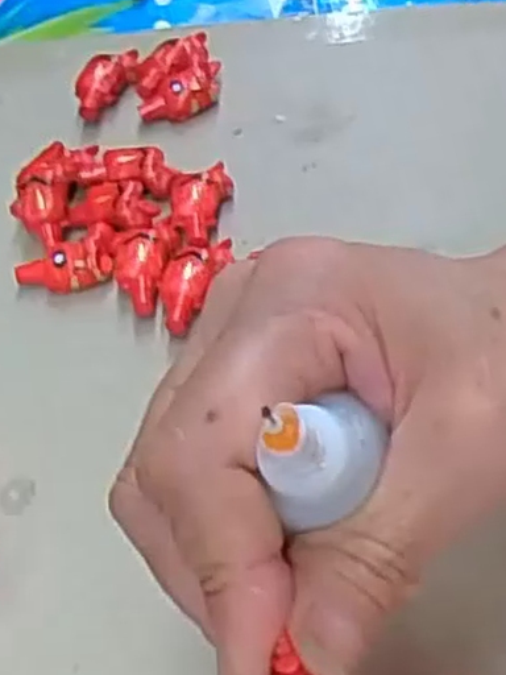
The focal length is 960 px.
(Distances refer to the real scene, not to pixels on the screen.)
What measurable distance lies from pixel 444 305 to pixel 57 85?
0.860 ft

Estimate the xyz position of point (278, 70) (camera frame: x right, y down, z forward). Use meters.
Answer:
(0.011, -0.110, 0.389)

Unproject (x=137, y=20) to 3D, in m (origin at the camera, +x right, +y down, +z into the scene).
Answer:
(-0.049, -0.137, 0.414)

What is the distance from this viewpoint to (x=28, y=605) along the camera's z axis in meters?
0.28

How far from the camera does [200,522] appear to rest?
169mm

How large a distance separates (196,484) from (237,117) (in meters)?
0.23

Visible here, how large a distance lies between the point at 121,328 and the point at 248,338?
0.16 m

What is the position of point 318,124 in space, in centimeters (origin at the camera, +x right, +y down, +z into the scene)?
(2.5, -8.3, 36.7)

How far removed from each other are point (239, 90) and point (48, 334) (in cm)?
12.8

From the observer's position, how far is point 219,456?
16.7 cm

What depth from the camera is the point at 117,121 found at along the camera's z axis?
1.238 feet

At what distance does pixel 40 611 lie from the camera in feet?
0.92

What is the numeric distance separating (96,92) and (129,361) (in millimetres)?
121

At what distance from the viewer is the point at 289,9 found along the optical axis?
16.01 inches

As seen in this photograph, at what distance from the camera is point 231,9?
1.351 ft

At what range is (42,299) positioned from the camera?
0.34 metres

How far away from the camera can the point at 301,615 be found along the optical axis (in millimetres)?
172
